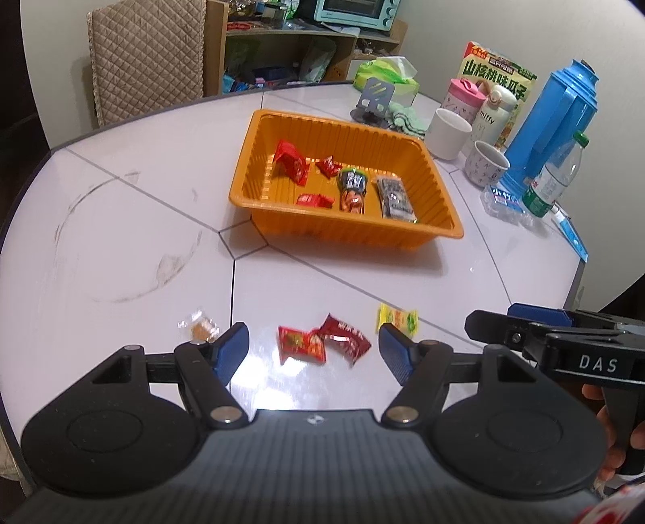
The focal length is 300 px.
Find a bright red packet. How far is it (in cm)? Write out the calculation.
Pixel: (296, 342)
Endpoints: (279, 345), (323, 344)
Size in the image = √((323 − 279)² + (345 − 344)²) = 44 px
Real size ≈ 4.2 cm
Distance from the camera = focal length × real size / size in the image = 300 × 4.2 / 44 = 28.6 cm
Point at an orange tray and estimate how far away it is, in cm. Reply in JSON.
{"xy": [377, 151], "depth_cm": 46.1}
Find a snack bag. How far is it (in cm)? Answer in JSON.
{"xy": [482, 66], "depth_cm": 54.7}
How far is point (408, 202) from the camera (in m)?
0.416
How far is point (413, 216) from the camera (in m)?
0.406
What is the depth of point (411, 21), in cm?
106.4
